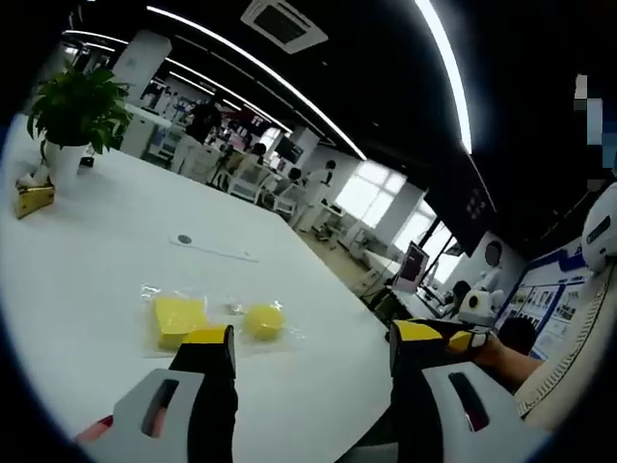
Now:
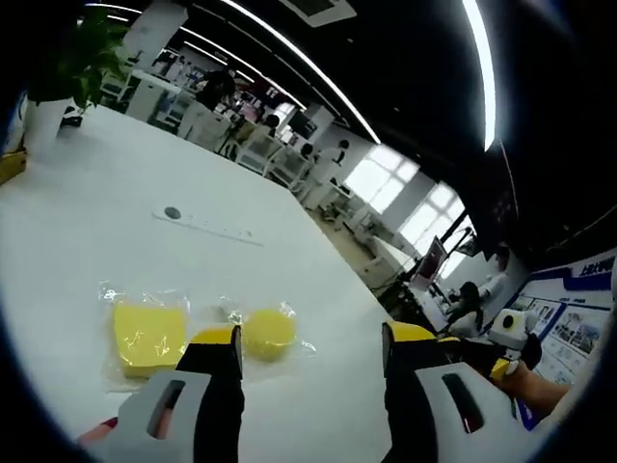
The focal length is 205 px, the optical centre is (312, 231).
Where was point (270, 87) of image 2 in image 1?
[255, 115]
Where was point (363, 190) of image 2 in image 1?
[354, 207]
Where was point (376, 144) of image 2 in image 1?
[362, 160]
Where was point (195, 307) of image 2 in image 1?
[210, 304]
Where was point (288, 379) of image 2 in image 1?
[280, 356]
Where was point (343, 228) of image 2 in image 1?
[338, 246]
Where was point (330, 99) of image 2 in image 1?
[313, 121]
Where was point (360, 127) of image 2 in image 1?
[345, 145]
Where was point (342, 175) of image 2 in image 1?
[332, 194]
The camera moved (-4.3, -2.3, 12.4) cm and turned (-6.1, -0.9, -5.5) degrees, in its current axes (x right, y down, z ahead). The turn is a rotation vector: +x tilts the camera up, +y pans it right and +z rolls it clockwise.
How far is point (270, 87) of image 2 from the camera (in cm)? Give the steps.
In image 1: (255, 115)
Lens distortion: too large to triangulate
Depth by eye: about 264.3 cm
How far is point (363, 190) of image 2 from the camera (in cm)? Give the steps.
In image 1: (354, 207)
Lens distortion: small
With the camera's turn undone = (354, 207) rotated by (6.1, 0.9, 5.5) degrees = (361, 189)
Disparity in x = 361 - 363 = -2 px, too small to triangulate
Depth by eye: about 554.7 cm
